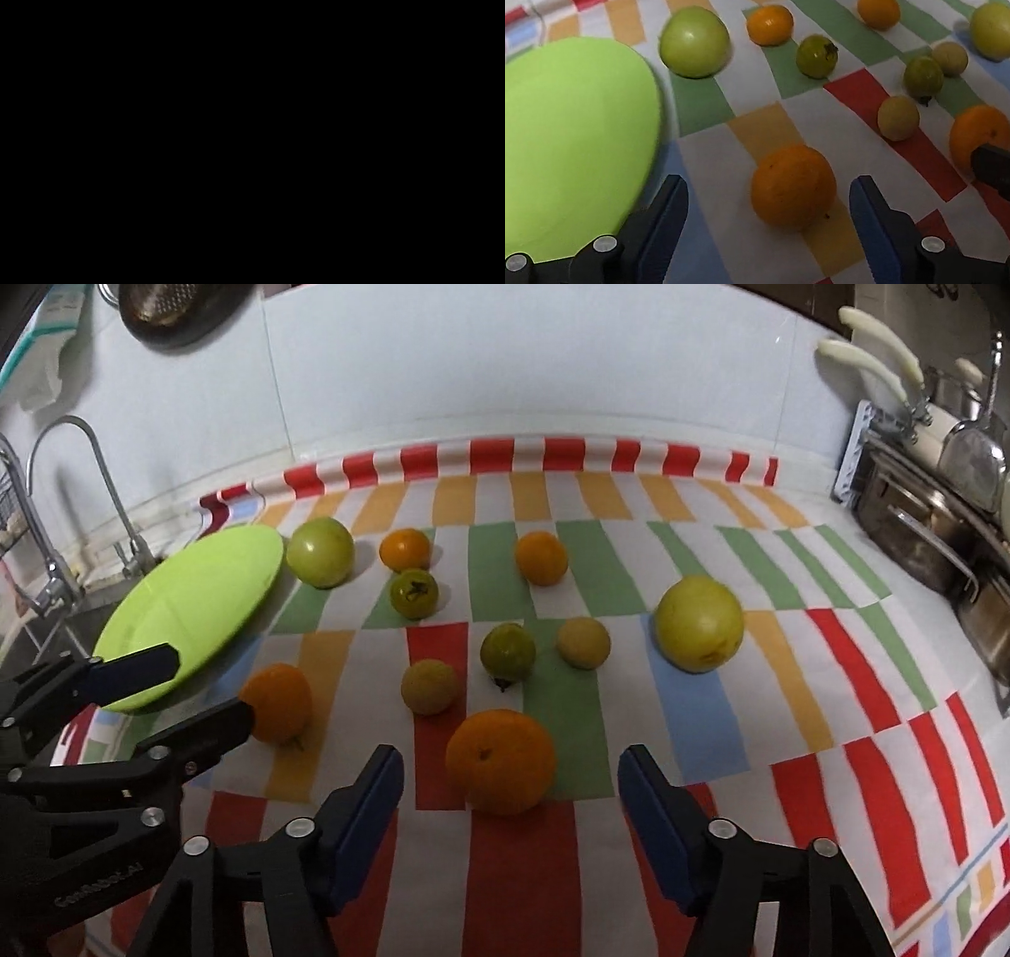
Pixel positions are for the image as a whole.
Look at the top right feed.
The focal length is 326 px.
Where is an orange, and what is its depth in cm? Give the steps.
Pixel: (792, 186)
Opposite edges: (755, 212), (830, 164)
Size in pixels = sqrt((830 - 755)^2 + (212 - 164)^2) = 89 px
True size ≈ 4.0 cm
Distance = focal length * true size / size in pixels = 326 * 4.0 / 89 = 14.7 cm
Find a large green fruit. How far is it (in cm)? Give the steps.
Pixel: (693, 47)
Opposite edges: (669, 18), (721, 70)
Size in pixels = sqrt((721 - 669)^2 + (70 - 18)^2) = 74 px
True size ≈ 5.0 cm
Distance = focal length * true size / size in pixels = 326 * 5.0 / 74 = 22.0 cm
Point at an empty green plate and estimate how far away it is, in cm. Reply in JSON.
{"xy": [543, 155], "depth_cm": 18.2}
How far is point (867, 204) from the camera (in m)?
0.096
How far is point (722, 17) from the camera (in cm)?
28.3
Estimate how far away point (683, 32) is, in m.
0.202
